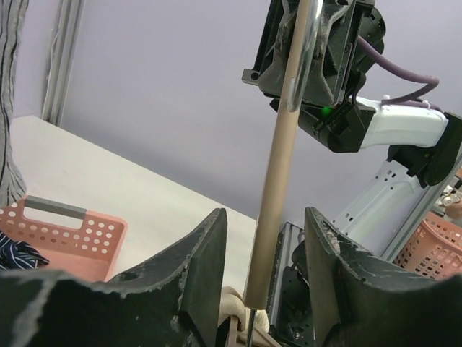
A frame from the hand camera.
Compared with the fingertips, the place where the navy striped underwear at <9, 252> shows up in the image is lower.
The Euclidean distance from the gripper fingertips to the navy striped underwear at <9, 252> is 37 cm.
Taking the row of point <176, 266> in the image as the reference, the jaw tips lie above it.
